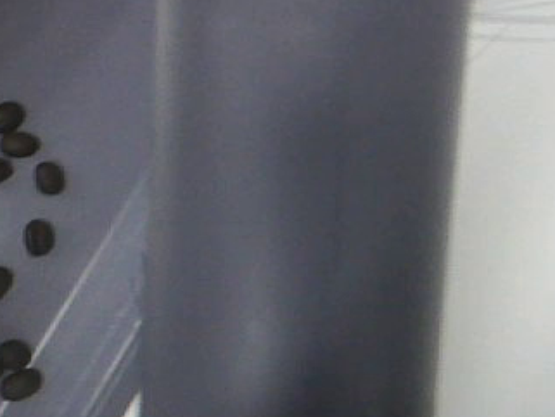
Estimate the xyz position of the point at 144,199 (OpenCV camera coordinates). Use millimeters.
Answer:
(-39, -3, 255)

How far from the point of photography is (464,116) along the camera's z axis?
27.6 centimetres

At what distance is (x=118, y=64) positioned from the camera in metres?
0.256

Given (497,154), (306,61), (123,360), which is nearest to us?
(306,61)

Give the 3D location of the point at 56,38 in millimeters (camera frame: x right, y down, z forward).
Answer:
(-64, -49, 253)

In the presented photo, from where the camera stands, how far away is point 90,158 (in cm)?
25.4

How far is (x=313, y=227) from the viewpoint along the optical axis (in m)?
0.081

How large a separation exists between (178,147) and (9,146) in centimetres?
17.5

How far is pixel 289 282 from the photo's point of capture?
8.1cm

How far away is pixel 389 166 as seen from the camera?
0.084 meters

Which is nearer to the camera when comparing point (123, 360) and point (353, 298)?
point (353, 298)

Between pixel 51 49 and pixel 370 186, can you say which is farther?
pixel 51 49

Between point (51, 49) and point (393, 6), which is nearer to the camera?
point (393, 6)

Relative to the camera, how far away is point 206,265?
0.275 ft

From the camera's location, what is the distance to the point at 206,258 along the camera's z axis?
0.084 m

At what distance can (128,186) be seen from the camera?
0.255 m

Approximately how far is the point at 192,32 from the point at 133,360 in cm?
18.0

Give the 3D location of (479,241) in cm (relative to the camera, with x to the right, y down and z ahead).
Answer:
(6.4, 1.0, 27.4)

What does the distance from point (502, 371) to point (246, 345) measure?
0.686 feet

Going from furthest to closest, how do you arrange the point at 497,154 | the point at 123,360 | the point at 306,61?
the point at 497,154, the point at 123,360, the point at 306,61

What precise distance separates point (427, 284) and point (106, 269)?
175 mm

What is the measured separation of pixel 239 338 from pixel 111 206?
17.8 cm

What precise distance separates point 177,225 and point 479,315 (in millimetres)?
203
